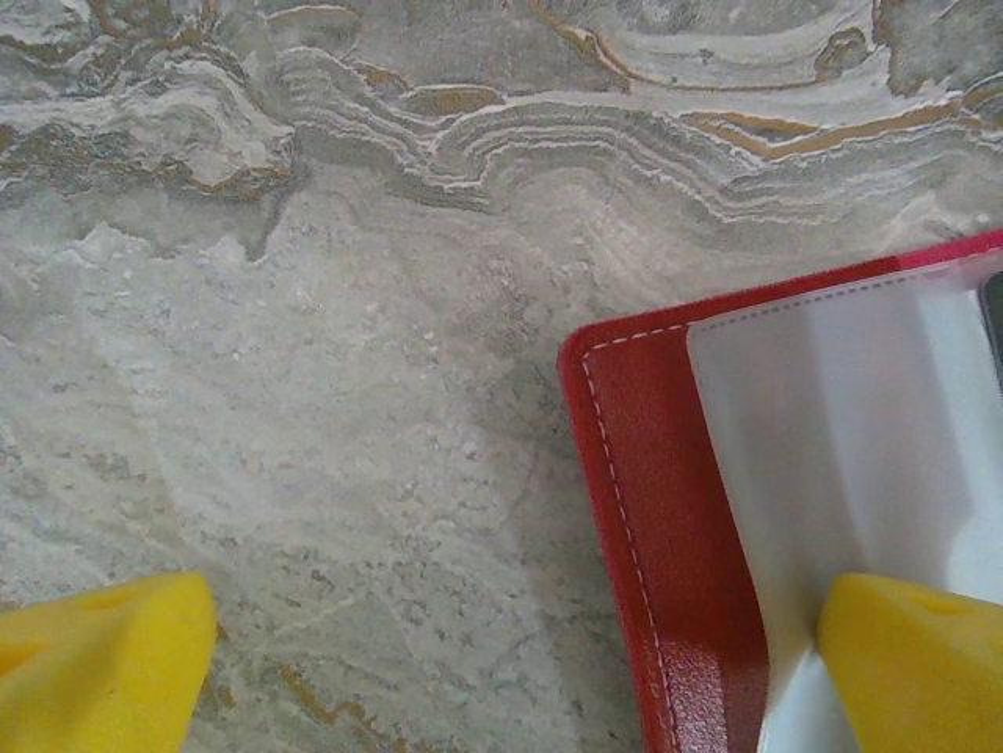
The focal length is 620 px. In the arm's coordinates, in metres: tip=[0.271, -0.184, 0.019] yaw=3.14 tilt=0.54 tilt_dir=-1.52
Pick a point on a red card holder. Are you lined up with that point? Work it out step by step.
Red card holder: at (691, 620)
Where the gripper would land: (519, 599)
Gap right in the picture ≈ 0.026 m
Gap up in the picture ≈ -0.002 m
Picture right, in the arm's axes = (cos(yaw), sin(yaw)) = (cos(3.14), sin(3.14)) = (-1.000, 0.002)
Picture up, in the arm's axes = (-sin(yaw), cos(yaw)) = (-0.002, -1.000)
Move = gap right × picture right + gap up × picture up = 0.026 × (-1.000, 0.002) + (-0.002) × (-0.002, -1.000) = (-0.026, 0.002) m
Target = tip + move = (0.271, -0.184) + (-0.026, 0.002) = (0.245, -0.182) m
Distance to move = √((-0.026)² + 0.002²) = 0.026 m
Lined up (within 0.02 m)? 0.026 ≥ 0.02, so no
